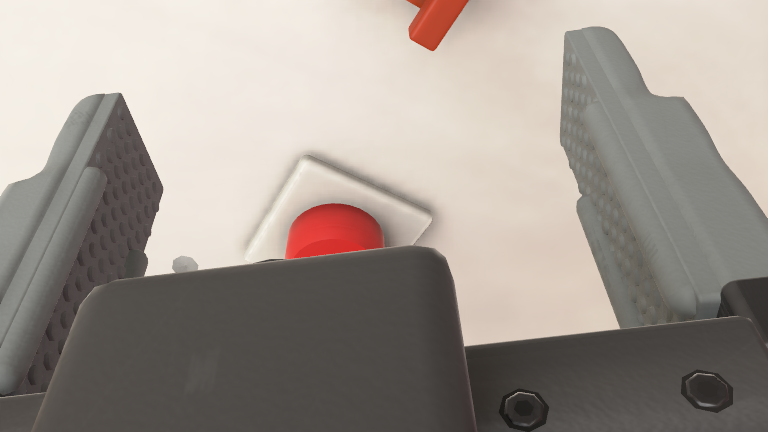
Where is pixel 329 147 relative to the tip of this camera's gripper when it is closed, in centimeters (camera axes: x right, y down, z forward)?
(-2.4, -1.7, 24.3)

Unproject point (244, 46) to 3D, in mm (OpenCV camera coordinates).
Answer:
(-73, -88, 360)

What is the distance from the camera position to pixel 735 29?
0.359 meters

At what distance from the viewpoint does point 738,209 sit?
0.098 metres

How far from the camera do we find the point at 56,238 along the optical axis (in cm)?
11.5

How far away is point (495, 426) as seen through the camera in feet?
0.221

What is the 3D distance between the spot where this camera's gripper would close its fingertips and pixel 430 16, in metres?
0.161

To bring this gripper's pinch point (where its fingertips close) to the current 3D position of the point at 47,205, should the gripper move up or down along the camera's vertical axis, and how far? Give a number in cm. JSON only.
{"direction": "down", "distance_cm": 2.1}

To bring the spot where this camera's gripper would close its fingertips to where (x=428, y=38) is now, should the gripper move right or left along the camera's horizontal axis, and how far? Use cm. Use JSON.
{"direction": "right", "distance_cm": 2.8}

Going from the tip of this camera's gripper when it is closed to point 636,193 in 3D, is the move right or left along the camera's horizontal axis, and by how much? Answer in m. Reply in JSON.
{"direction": "right", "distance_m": 0.046}

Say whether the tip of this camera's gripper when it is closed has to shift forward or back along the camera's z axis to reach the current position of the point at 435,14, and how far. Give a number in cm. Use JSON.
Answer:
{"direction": "forward", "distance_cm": 14.4}

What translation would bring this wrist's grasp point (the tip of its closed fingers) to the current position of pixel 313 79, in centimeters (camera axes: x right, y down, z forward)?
(-3.0, -5.1, 21.6)

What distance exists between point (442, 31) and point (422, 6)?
0.015 m

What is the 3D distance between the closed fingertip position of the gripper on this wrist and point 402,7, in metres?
0.209

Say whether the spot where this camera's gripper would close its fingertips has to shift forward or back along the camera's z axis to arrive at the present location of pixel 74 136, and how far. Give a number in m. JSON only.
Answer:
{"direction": "back", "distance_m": 0.020}

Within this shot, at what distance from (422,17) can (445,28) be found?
0.037 feet

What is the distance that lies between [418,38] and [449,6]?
0.064 ft

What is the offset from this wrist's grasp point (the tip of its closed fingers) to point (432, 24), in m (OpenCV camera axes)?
(0.029, -0.061, 0.147)

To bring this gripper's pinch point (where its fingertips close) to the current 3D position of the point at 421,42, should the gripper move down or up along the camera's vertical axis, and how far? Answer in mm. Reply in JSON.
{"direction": "up", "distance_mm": 55}

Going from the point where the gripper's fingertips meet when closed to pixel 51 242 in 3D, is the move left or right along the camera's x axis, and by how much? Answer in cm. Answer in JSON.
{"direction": "left", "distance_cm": 4.7}
